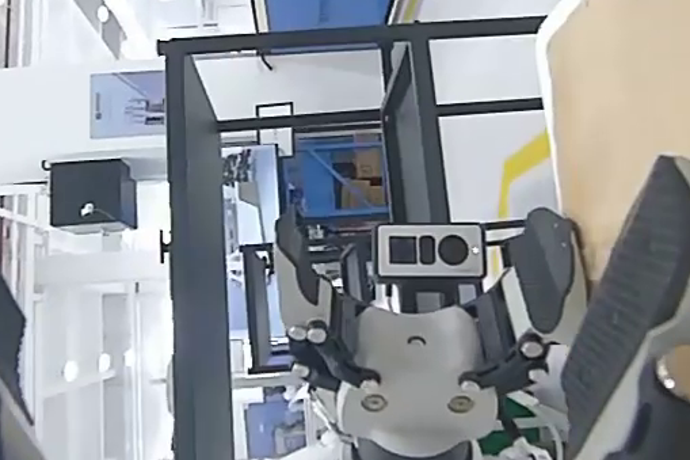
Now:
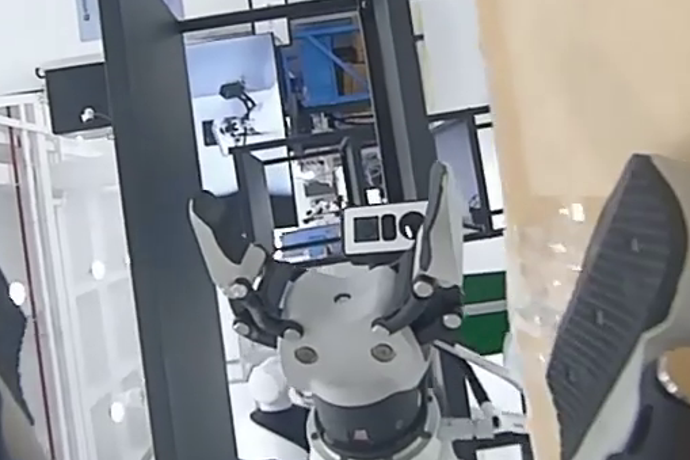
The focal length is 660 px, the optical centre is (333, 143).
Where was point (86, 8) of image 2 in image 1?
[99, 107]
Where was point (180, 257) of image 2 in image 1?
[207, 336]
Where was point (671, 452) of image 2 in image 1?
on the gripper
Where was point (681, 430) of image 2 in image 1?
on the gripper
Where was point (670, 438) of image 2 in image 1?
on the gripper
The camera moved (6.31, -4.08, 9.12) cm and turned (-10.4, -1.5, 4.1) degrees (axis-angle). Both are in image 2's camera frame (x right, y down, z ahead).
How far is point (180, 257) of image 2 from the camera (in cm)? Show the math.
Same point in image 1: (207, 336)
Lens distortion: small
Without the rotation = (207, 336) rotated by (10.4, 1.5, -4.1) degrees = (238, 218)
Parallax in x = 238 - 180 = 58 px
Pixels from centre = 238 - 333 = -95 px
Depth = (focal length * move right - pixels from centre * move ahead) / parallax = (660 * 6.31 - (-95) * 9.12) / 58 = (4164.6 - (-866.4)) / 58 = 5031 / 58 = 86.7 cm
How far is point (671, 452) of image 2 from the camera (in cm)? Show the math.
Same point in image 1: it moves with the camera, so can't triangulate
Depth: about 6.9 cm
